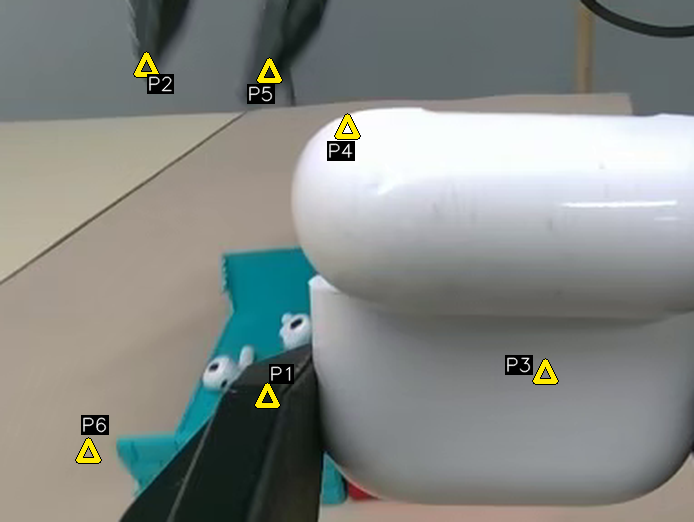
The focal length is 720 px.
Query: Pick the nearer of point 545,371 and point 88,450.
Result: Point 545,371 is nearer the lens.
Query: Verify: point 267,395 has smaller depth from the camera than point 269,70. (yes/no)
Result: yes
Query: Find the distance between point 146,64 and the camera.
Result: 20.2 centimeters from the camera.
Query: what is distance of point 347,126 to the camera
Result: Its depth is about 7.5 centimeters.
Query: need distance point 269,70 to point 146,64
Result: I get 3.2 centimeters.
